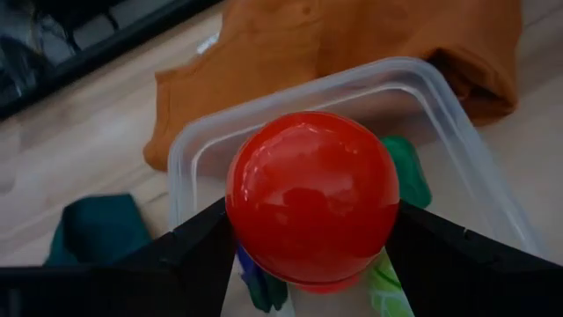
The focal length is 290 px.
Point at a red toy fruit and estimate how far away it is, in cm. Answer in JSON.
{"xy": [313, 183], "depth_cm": 6.9}
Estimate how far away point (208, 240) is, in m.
0.075
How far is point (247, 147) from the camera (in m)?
0.080
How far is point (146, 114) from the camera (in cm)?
29.5
